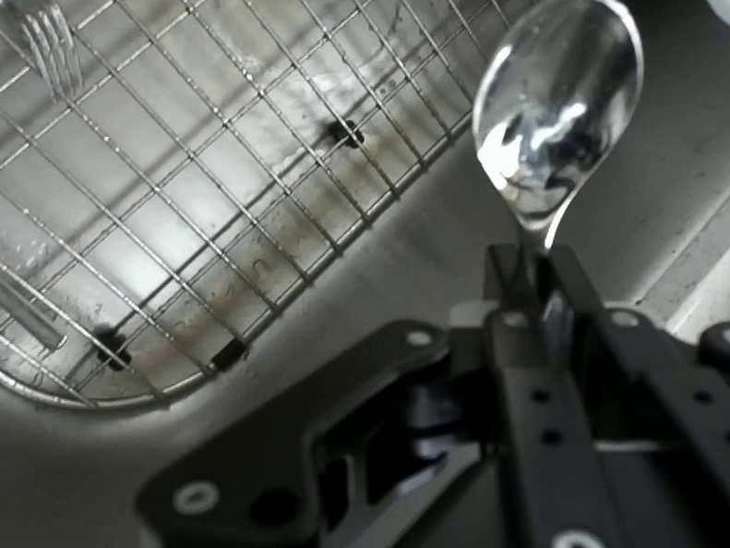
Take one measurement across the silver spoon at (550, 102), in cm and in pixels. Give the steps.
Physical span ≈ 3.7 cm
Edges: (490, 63), (615, 145)
Span in pixels = sqrt((615 - 490)^2 + (145 - 63)^2) = 149 px
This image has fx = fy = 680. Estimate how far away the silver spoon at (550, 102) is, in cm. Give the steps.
Depth = focal length * physical span / span in pixels = 680 * 3.7 / 149 = 16.9 cm
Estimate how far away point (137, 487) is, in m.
0.357
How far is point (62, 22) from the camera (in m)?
0.342
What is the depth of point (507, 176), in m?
0.170
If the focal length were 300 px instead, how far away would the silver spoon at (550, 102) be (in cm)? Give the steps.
Depth = focal length * physical span / span in pixels = 300 * 3.7 / 149 = 7.4 cm
